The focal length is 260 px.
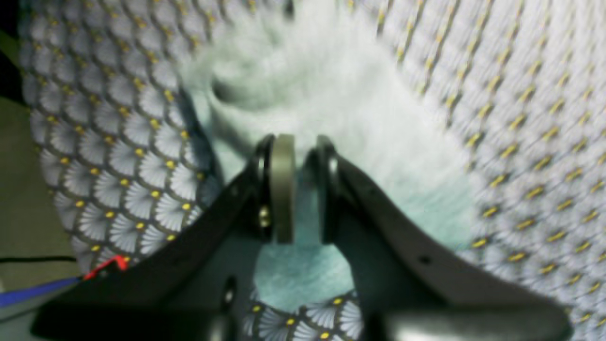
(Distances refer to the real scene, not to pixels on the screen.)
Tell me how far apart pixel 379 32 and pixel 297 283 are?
213mm

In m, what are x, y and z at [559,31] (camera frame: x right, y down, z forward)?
(0.219, -0.119, 0.217)

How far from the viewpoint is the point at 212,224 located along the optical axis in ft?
0.23

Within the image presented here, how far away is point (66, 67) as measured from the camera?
22.3cm

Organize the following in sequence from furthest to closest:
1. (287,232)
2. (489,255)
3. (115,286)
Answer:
(489,255), (287,232), (115,286)

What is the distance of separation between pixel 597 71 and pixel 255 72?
0.931ft

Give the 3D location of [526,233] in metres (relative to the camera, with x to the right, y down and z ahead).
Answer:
(0.170, 0.048, 0.196)

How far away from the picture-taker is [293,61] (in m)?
0.20

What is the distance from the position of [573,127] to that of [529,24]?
0.307 feet

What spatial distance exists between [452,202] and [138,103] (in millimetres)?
266

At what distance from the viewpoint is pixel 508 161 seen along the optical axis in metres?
0.20

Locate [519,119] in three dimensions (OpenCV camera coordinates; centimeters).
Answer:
(17.5, -4.2, 20.8)

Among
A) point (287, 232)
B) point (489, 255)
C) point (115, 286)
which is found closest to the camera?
point (115, 286)

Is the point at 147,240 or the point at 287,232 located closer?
the point at 287,232

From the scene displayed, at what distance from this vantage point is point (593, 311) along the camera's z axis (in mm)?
187

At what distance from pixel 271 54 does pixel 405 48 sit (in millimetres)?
113

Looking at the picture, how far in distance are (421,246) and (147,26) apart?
10.82 inches

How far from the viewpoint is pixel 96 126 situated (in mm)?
217

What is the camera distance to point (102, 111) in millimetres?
219

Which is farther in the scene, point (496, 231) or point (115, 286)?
point (496, 231)

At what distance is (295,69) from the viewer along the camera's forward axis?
199 millimetres

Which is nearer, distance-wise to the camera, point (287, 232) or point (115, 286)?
point (115, 286)

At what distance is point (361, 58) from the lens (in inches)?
8.12
